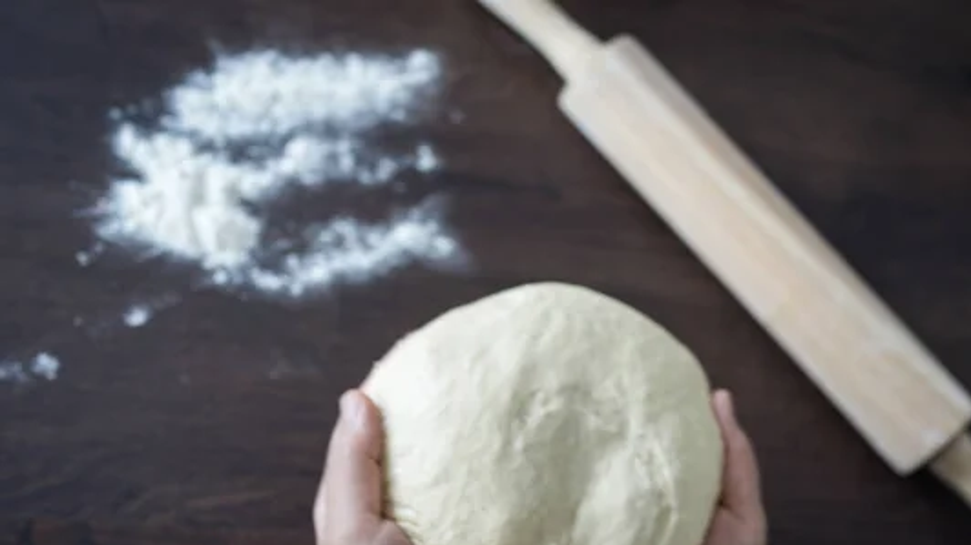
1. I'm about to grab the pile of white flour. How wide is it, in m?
0.200
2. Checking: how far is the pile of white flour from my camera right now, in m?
0.837
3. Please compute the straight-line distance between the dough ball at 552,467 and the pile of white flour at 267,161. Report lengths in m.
0.313
